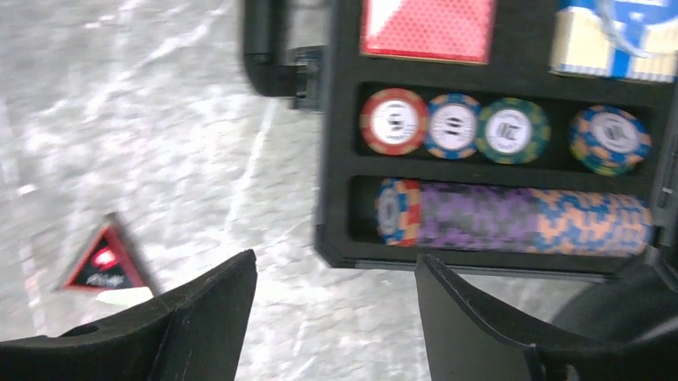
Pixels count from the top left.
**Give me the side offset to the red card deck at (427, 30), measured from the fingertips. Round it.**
Close to 5 centimetres right.

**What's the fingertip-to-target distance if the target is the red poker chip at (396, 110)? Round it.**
About 12 centimetres straight-line.

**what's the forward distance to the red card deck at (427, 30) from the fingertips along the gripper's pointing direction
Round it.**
Approximately 12 centimetres.

